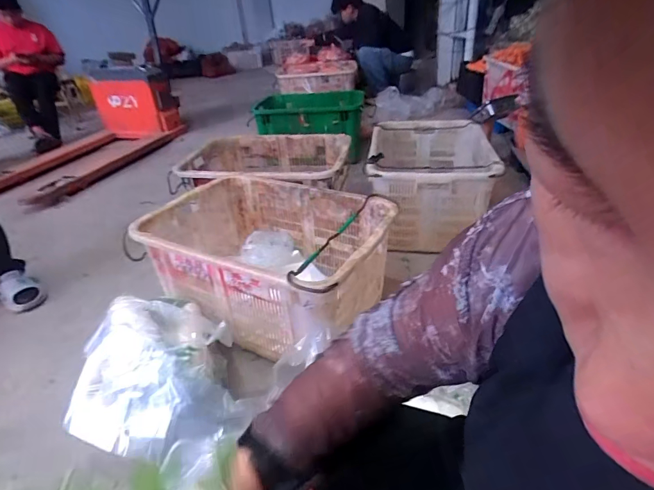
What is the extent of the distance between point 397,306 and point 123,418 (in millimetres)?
723

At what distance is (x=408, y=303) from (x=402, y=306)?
0.010 metres

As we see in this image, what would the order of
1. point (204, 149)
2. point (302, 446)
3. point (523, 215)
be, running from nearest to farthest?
point (523, 215)
point (302, 446)
point (204, 149)

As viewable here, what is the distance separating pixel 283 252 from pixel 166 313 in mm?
490

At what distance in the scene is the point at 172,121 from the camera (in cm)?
247.4

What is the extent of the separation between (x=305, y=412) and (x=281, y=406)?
0.084 ft

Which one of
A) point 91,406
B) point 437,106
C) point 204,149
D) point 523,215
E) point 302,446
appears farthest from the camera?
point 437,106

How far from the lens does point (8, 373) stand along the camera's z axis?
1111 mm

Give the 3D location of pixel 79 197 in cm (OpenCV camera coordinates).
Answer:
(-126.5, -24.4, 195.9)

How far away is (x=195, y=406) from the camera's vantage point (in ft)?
2.647

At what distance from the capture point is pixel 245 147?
5.695 feet

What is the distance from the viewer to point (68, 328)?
1.239 m

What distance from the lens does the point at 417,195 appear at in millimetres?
1351

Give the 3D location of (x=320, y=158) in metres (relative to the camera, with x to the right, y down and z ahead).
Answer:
(-0.030, -0.432, 1.921)

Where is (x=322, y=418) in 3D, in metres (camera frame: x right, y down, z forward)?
(-0.005, 0.178, 0.394)

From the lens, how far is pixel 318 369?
0.418 meters

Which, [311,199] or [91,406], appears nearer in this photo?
[91,406]

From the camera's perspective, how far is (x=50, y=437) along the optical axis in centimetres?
93.4

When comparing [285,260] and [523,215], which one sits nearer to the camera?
[523,215]

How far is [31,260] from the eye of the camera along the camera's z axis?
1488mm

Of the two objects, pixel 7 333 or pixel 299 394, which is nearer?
pixel 299 394

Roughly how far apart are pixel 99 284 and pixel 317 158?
1.103 meters

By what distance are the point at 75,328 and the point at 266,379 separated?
26.65 inches
